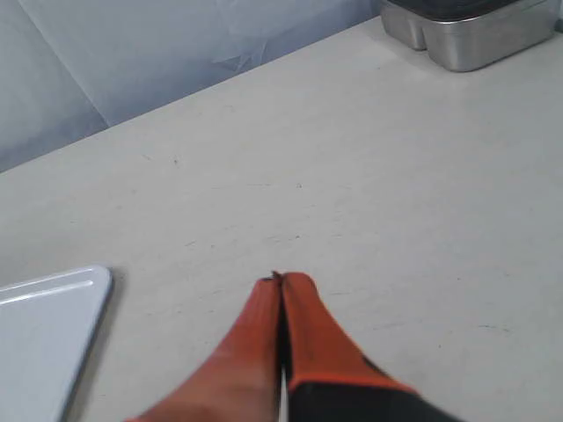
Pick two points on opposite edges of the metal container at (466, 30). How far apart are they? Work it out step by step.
True size ≈ 18.1 cm
Edge pixels: (391, 36), (552, 36)
Size in pixels = 552 − 391 = 161 px
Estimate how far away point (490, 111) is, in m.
0.400
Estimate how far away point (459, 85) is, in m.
0.446
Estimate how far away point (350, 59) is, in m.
0.567
